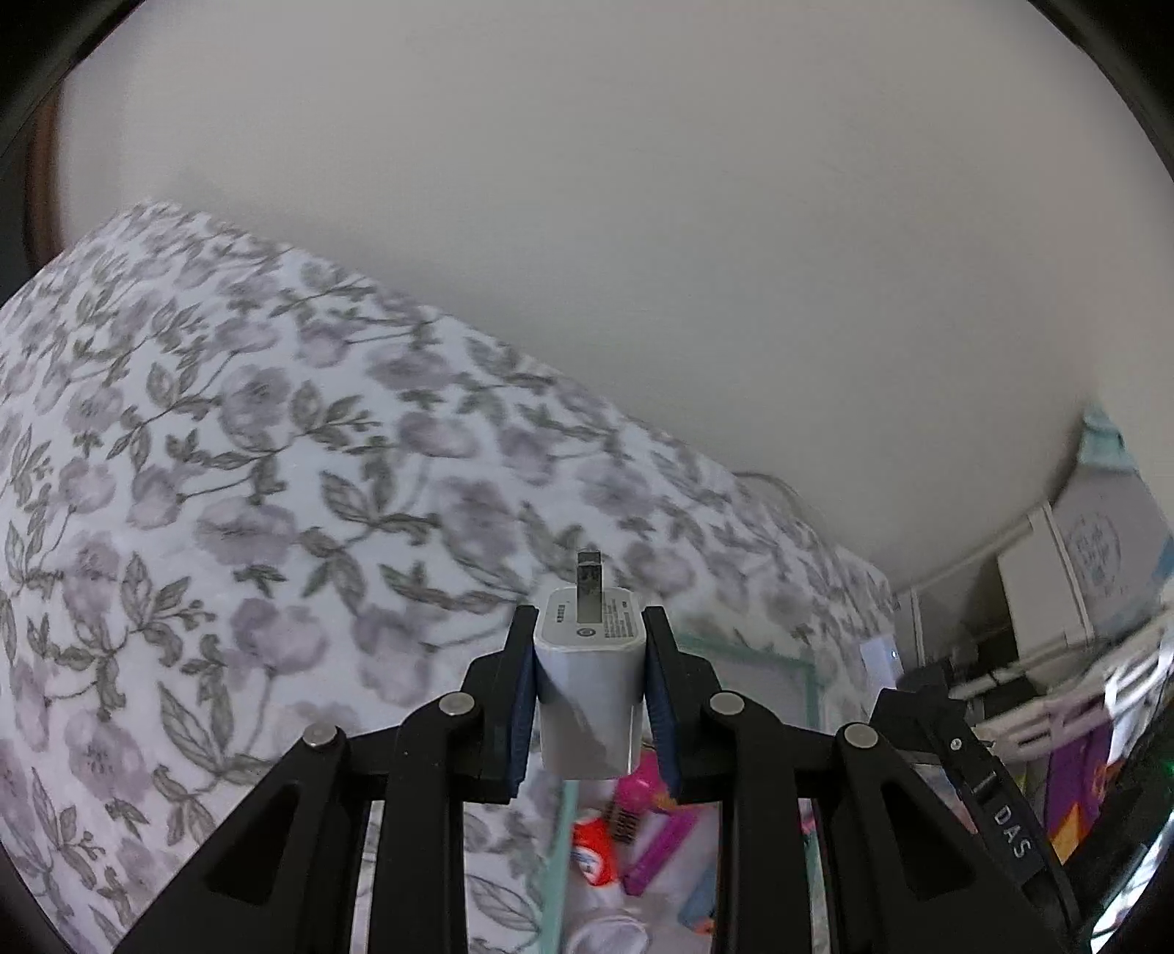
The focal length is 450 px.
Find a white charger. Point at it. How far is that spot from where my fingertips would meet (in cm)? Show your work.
Where the fingertips would meet: pixel (584, 622), depth ≈ 13.1 cm
White charger: pixel (588, 643), depth ≈ 10.3 cm
Ahead = object depth - fingertip depth = 10.3 - 13.1 = -2.8 cm
Right of the fingertips ≈ 0.1 cm
Down from the fingertips ≈ -0.2 cm
Straight-line distance = √(ahead² + right² + down²) = √((-2.8)² + 0.1² + (-0.2)²) = 2.8 cm
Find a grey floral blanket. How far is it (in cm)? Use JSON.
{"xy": [283, 492], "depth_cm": 26.3}
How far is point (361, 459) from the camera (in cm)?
30.3
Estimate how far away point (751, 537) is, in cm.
45.4
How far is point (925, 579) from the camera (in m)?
0.583
